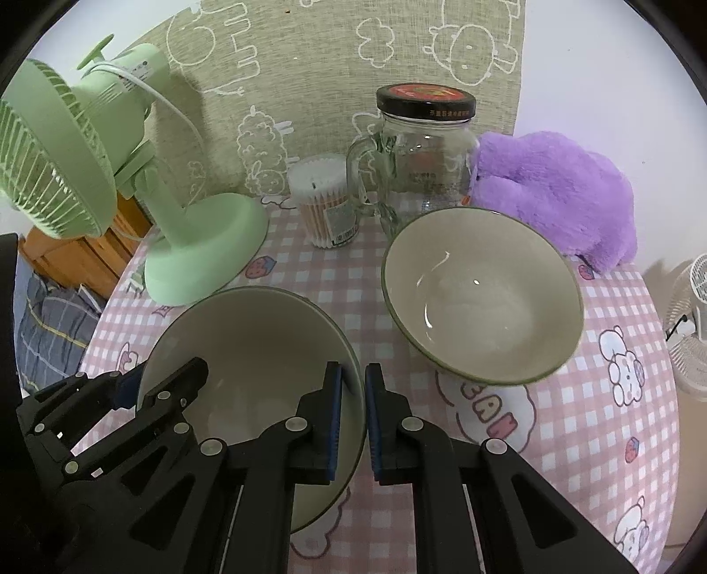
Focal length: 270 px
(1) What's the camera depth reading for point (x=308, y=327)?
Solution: Point (x=308, y=327) sits about 0.136 m away.
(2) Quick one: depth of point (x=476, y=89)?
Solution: Point (x=476, y=89) sits about 0.187 m away.
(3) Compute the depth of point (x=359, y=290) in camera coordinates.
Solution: Somewhere near 0.228 m.
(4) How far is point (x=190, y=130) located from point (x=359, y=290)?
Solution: That's roughly 0.294 m.
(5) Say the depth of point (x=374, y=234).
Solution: 0.264 m.
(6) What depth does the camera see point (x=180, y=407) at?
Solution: Roughly 0.105 m.
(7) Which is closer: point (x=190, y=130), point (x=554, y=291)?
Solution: Point (x=554, y=291) is nearer the lens.
